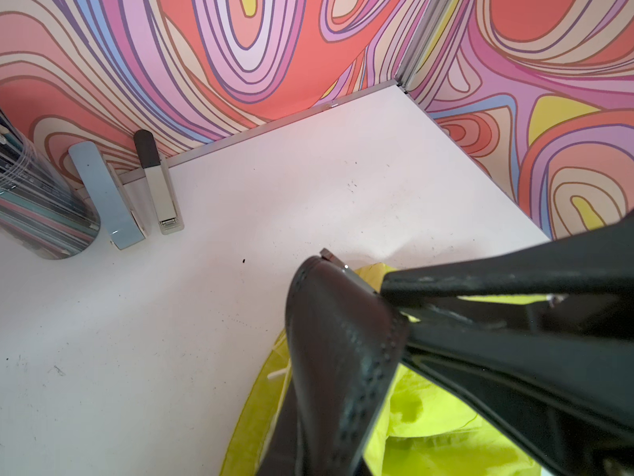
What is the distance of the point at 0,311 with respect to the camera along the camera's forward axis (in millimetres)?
318

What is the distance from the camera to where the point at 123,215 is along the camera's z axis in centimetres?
35.2

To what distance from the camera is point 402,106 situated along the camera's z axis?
67.4cm

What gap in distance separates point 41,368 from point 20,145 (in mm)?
237

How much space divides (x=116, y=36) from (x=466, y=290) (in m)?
0.451

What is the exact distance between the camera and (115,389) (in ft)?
1.021

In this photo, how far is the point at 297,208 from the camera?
0.483m

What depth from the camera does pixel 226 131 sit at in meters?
0.519

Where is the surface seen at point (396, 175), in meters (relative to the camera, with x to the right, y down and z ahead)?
(0.167, -0.124, 0.569)

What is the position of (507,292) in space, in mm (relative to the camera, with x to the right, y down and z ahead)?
(55, 15, 79)

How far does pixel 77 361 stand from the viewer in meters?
0.314

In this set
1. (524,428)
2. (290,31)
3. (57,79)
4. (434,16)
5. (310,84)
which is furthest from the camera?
(434,16)

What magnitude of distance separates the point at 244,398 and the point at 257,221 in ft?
0.804

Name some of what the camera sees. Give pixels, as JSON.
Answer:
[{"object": "belt", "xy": [339, 350]}]

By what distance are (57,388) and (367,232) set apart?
47.1 centimetres

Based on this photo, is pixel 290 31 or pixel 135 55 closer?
pixel 135 55

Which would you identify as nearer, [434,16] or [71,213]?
[71,213]

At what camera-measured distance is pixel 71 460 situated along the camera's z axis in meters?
0.278
